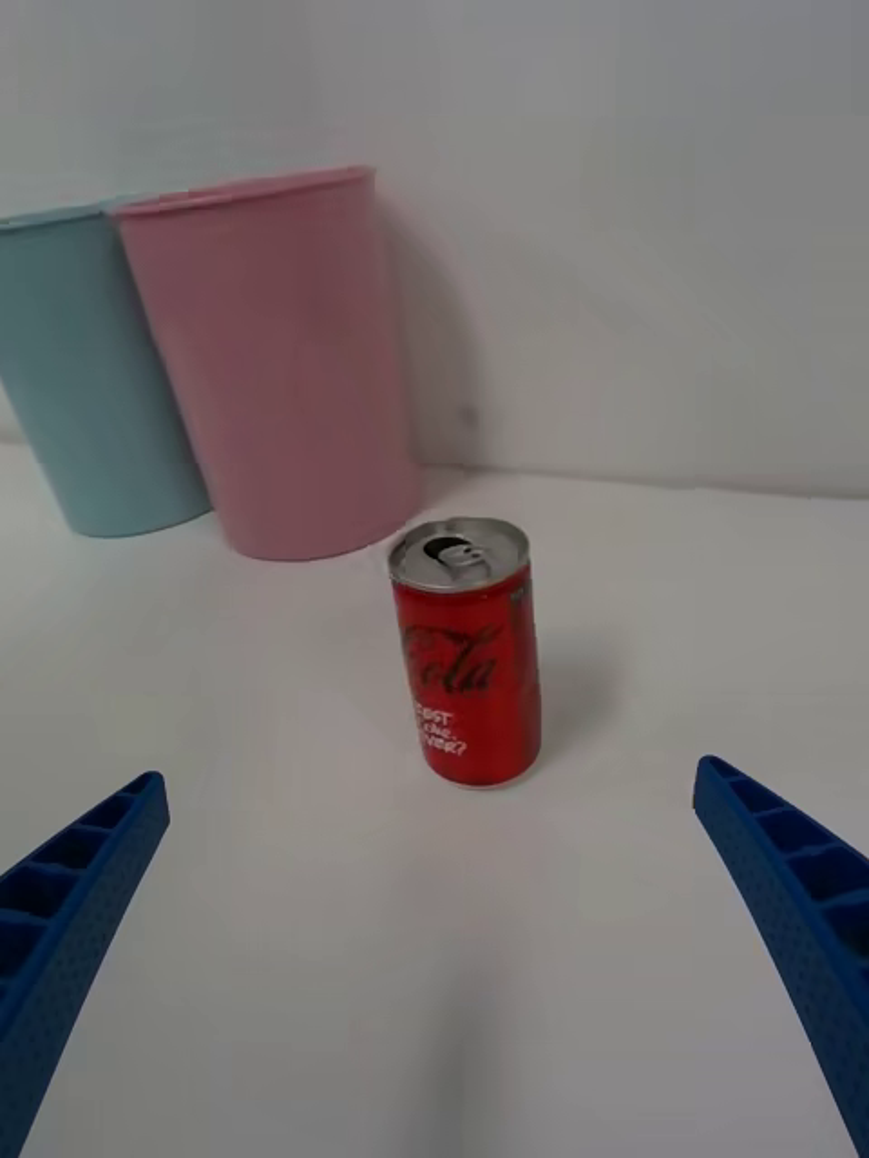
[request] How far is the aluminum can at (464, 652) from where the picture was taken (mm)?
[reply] 256 mm
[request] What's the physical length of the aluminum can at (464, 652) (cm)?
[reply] 11.0 cm
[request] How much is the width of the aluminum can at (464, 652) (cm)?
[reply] 5.0 cm
